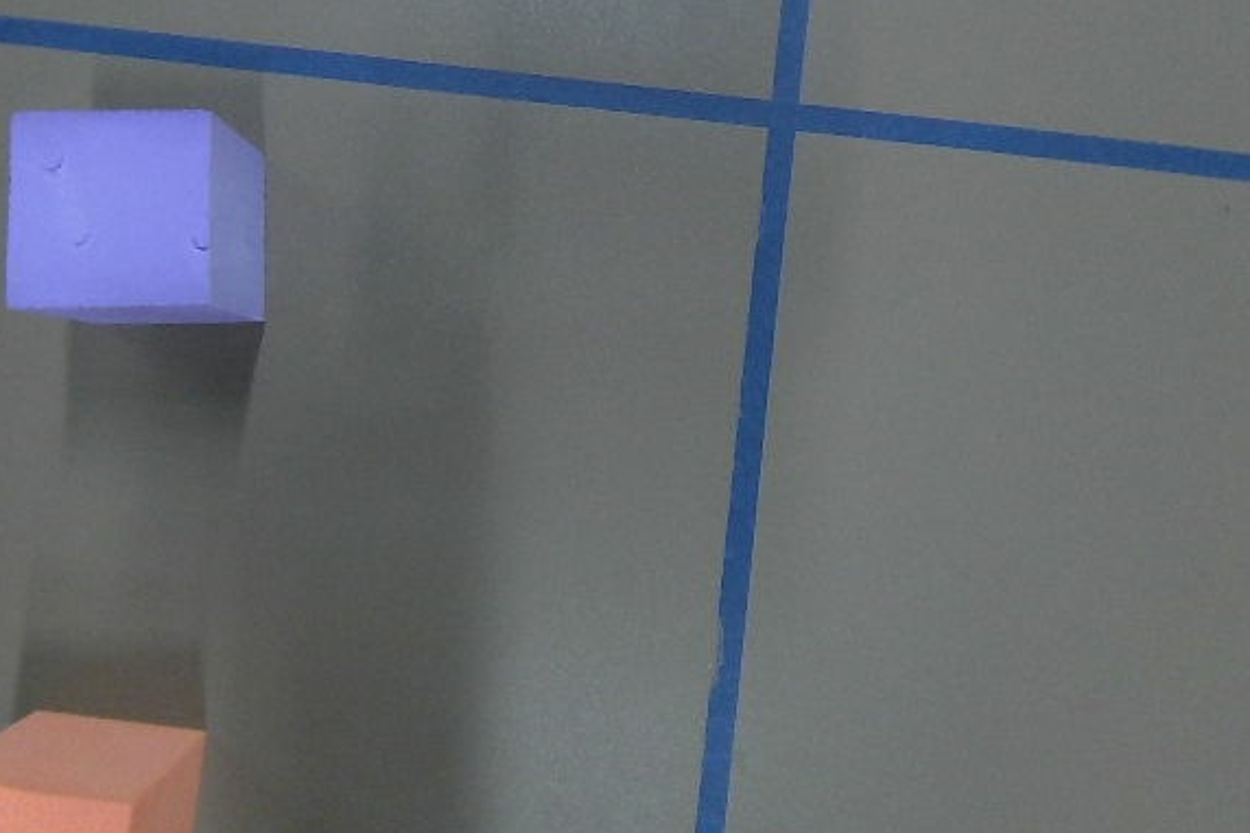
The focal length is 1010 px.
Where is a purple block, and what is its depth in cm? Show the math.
Location: (136, 215)
Opposite edges: (7, 216), (263, 216)
Size in pixels = 263 - 7 = 256 px
Actual size ≈ 8.0 cm
Distance = focal length · actual size / size in pixels = 1010 · 8.0 / 256 = 31.6 cm
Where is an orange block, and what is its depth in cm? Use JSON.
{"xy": [60, 785], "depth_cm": 29.6}
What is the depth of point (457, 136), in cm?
36.9
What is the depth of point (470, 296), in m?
0.365
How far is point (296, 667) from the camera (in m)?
0.357
